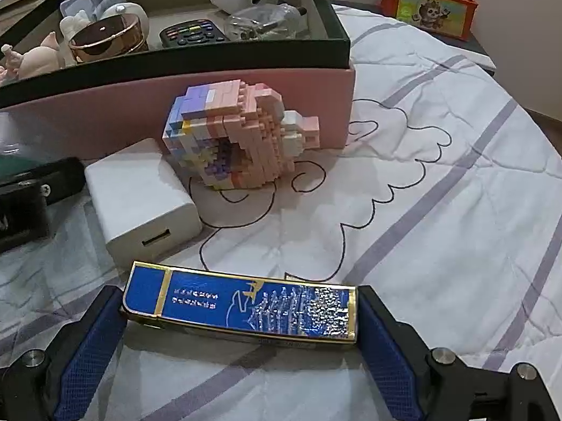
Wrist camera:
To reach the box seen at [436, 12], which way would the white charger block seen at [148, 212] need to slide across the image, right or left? right
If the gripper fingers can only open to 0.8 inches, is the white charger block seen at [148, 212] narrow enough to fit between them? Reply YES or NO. NO
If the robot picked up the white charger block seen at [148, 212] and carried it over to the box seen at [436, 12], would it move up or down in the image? up
